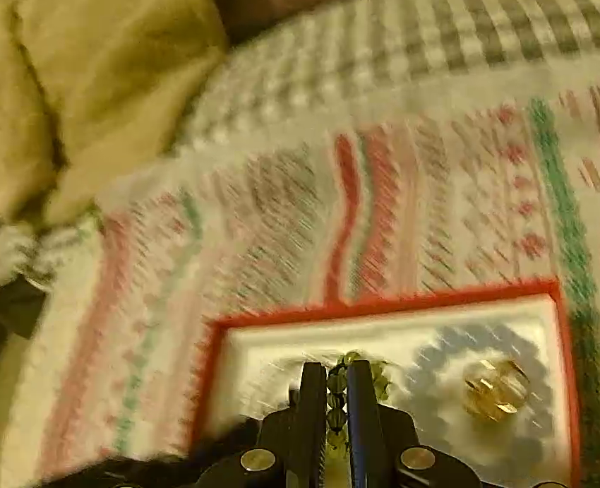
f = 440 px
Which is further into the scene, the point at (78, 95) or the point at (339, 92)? The point at (78, 95)
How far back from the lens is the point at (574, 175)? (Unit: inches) 9.3 in
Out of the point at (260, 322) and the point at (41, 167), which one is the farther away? The point at (41, 167)
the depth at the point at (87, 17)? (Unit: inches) 23.9 in
